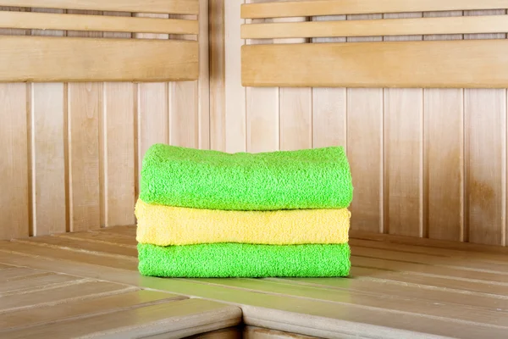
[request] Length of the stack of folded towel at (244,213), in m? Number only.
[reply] 0.3
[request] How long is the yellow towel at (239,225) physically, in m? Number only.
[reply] 0.3
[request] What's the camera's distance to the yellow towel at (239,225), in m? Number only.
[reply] 2.0
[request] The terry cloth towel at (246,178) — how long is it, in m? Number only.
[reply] 0.3
